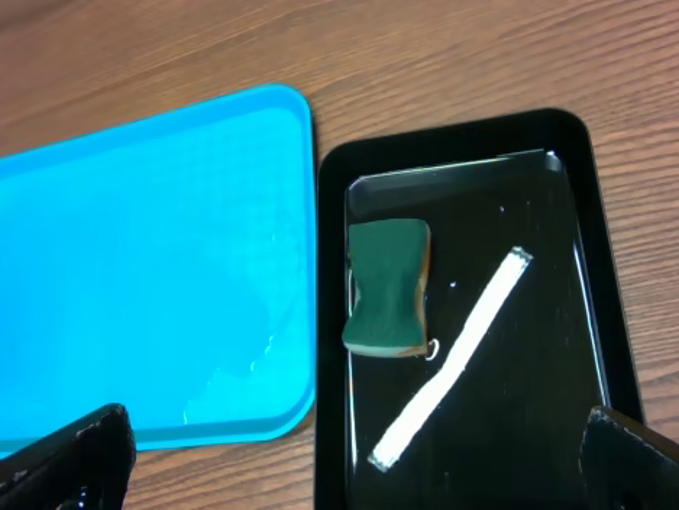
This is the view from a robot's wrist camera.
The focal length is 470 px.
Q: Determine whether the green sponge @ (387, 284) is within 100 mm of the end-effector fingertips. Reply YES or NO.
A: NO
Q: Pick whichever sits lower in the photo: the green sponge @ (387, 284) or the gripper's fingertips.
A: the gripper's fingertips
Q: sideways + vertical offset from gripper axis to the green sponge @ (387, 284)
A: right 21 mm, then down 78 mm
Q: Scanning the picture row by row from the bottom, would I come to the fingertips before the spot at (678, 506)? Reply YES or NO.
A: NO
